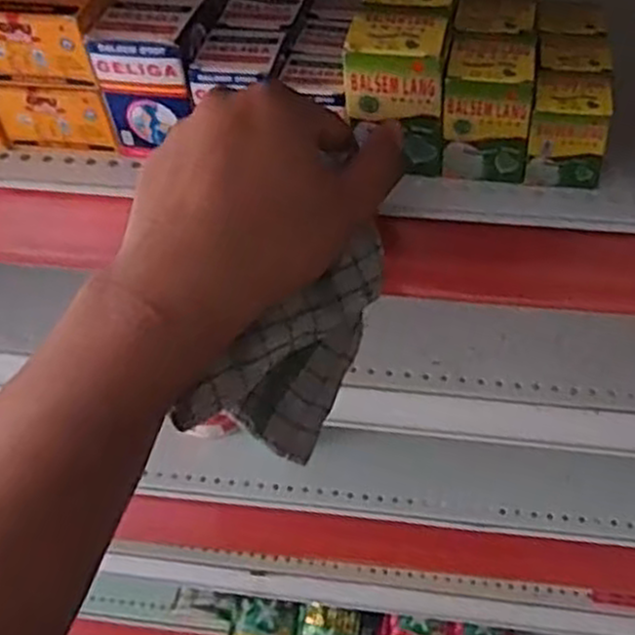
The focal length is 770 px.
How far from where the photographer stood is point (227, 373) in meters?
0.334

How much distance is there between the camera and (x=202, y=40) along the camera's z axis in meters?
0.390

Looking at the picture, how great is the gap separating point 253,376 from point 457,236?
0.462 ft

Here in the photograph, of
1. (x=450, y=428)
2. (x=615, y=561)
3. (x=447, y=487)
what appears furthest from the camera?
(x=615, y=561)

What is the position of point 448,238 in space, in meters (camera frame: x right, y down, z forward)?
(0.070, -0.042, 0.407)

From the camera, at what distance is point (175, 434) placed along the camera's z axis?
67.1 centimetres

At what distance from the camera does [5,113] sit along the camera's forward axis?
0.419 metres

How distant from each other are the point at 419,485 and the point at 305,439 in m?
0.281

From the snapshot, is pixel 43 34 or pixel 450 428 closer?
pixel 43 34

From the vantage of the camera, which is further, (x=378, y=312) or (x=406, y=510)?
(x=406, y=510)

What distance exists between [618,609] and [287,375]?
53.1 centimetres

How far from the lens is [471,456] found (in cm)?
63.1

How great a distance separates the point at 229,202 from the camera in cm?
29.8

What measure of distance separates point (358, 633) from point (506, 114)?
0.695m

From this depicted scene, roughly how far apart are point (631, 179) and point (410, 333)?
0.695ft

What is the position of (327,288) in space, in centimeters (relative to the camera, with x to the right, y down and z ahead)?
(0.5, -1.3, 34.8)

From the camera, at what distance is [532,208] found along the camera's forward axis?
0.384 meters

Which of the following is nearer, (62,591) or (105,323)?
(105,323)

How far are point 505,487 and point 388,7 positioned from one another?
0.401m

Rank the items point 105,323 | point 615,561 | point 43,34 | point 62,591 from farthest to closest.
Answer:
1. point 615,561
2. point 43,34
3. point 62,591
4. point 105,323

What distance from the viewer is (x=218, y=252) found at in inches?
11.62

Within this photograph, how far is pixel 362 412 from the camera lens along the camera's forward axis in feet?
1.804

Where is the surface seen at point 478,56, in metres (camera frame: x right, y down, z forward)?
(0.076, -0.124, 0.356)
